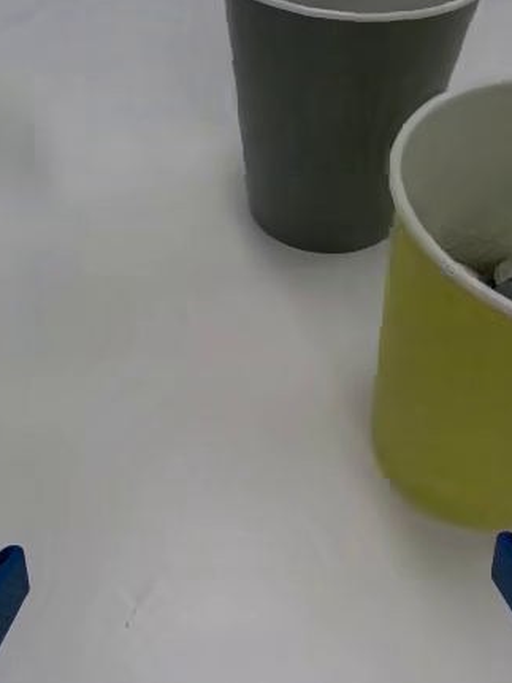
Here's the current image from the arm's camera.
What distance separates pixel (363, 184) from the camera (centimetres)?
53.3

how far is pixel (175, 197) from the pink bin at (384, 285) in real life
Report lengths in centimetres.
not visible

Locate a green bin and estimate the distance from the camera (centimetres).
(493, 411), 30.9 cm

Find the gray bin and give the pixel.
(343, 110)

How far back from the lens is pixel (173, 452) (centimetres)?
45.9

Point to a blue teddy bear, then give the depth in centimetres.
not in this picture

